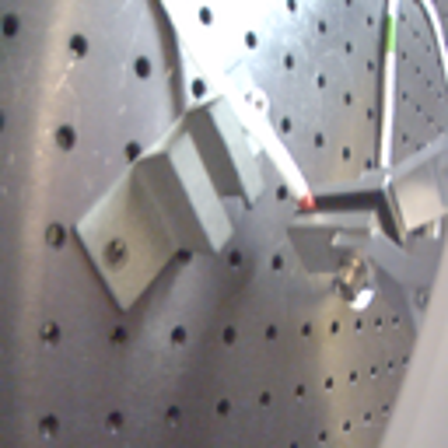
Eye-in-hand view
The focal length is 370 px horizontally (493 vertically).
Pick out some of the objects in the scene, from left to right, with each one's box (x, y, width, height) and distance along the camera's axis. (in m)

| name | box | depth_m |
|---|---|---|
| grey metal bracket | [77, 98, 185, 214] | 0.118 |
| silver screw | [105, 238, 21, 28] | 0.130 |
| white cable | [378, 0, 21, 168] | 0.220 |

